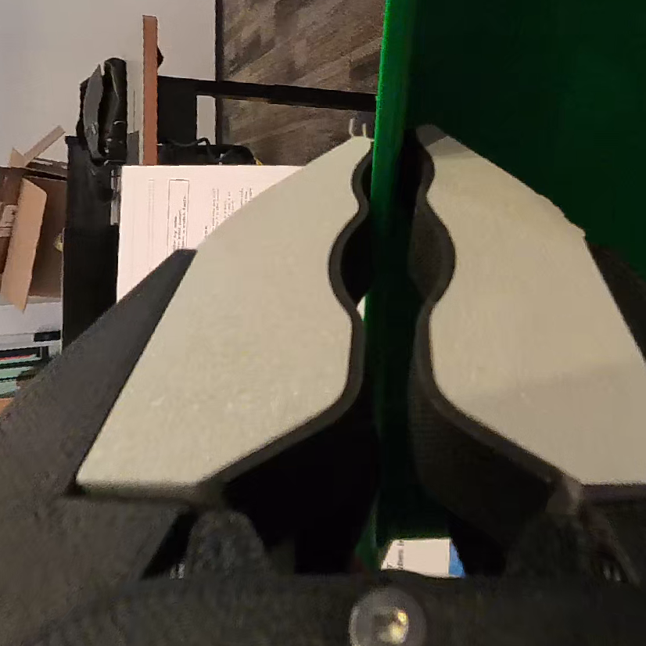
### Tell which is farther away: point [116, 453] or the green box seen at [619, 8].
The green box seen at [619, 8]

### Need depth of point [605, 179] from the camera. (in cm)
19.5 cm

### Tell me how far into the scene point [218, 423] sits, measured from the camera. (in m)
0.074 m

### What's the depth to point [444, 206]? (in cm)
9.9 cm

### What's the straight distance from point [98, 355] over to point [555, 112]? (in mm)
160 mm

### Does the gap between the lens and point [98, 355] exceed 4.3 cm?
Yes

